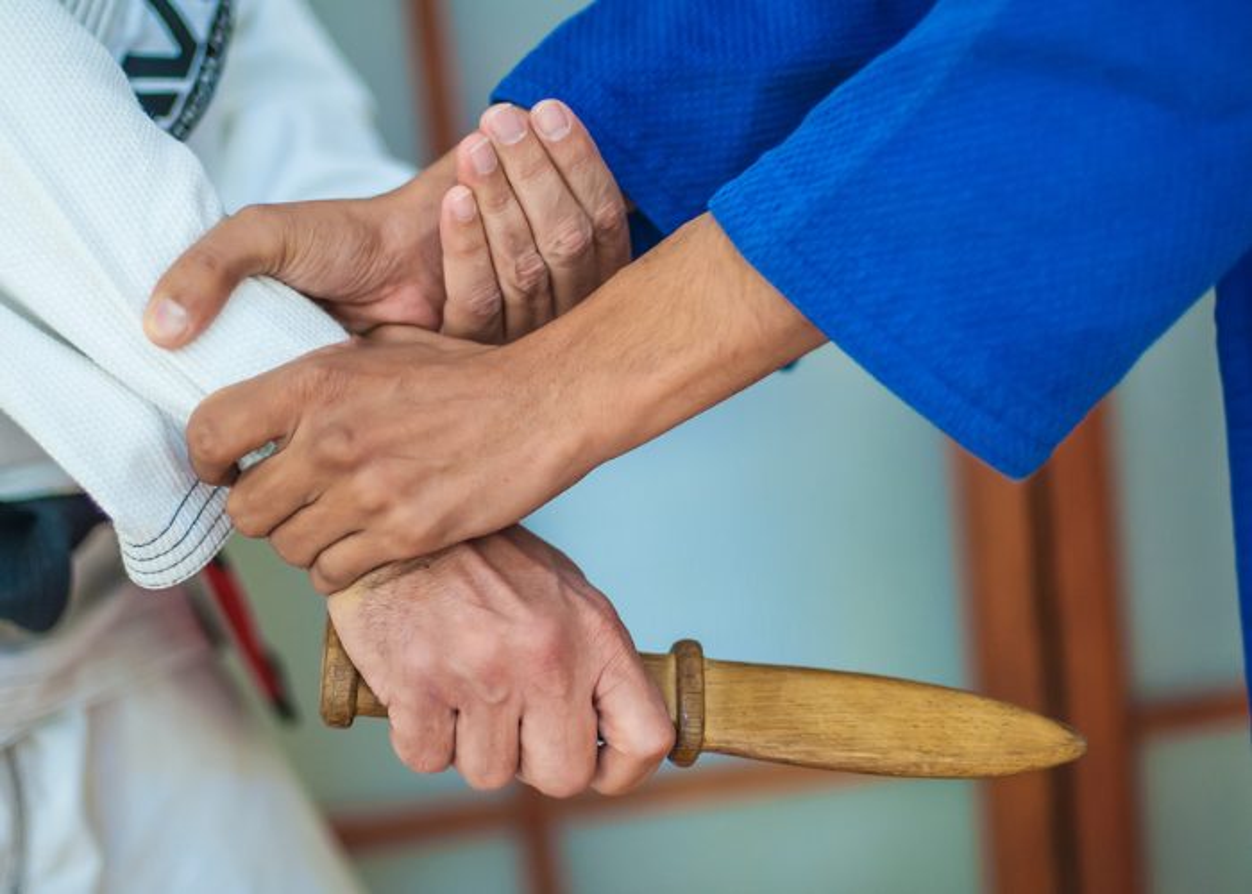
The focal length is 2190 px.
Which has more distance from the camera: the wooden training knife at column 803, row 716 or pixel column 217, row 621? That's pixel column 217, row 621.
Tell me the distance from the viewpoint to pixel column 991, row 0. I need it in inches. I'd say 30 in.
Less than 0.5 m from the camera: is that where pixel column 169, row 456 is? no
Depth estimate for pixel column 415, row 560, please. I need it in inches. I'd estimate 35 in.
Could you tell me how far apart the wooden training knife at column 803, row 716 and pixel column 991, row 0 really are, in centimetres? My estimate is 27 cm.
